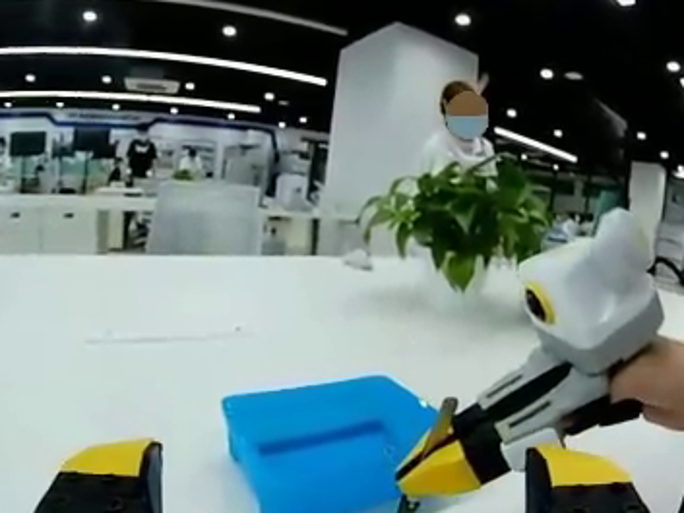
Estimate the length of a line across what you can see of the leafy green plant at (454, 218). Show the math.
Physical size ≈ 21.5 cm
Endpoints: (431, 173), (480, 270)
Size in pixels = √((480 − 431)² + (270 − 173)²) = 109 px
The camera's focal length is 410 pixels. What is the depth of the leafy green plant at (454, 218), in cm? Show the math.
Distance = focal length × physical size ÷ size in pixels = 410 × 21.5 ÷ 109 = 80.9 cm
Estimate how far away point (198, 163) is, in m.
4.87
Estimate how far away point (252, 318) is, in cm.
67.4
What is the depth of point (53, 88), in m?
4.04
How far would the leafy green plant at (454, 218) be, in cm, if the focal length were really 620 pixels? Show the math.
Distance = focal length × physical size ÷ size in pixels = 620 × 21.5 ÷ 109 = 122.3 cm
